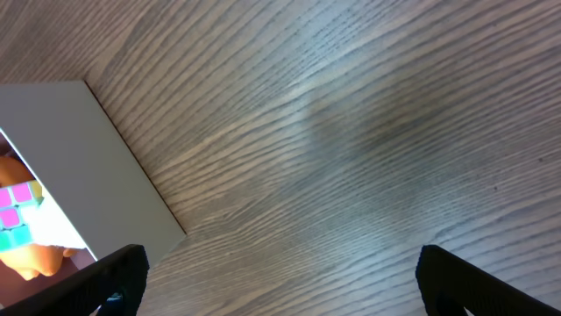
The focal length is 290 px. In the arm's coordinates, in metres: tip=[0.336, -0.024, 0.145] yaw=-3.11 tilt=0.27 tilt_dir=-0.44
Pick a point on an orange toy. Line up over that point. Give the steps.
Orange toy: pixel (33, 259)
Spot straight below the gripper: (323, 144)
Error right in the image ≈ -0.284 m
Error up in the image ≈ -0.126 m
Image right, in the arm's axes = (cos(yaw), sin(yaw)) = (cos(-3.11), sin(-3.11)) = (-1.000, -0.032)
Image up, in the arm's axes = (-sin(yaw), cos(yaw)) = (0.032, -1.000)
Move = error right × image right + error up × image up = -0.284 × (-1.000, -0.032) + (-0.126) × (0.032, -1.000) = (0.280, 0.135) m
New position = tip + move = (0.336, -0.024) + (0.280, 0.135) = (0.616, 0.111) m
Distance to move = √(0.280² + 0.135²) = 0.311 m
Lined up before moving (within 0.02 m)? 0.311 ≥ 0.02, so no
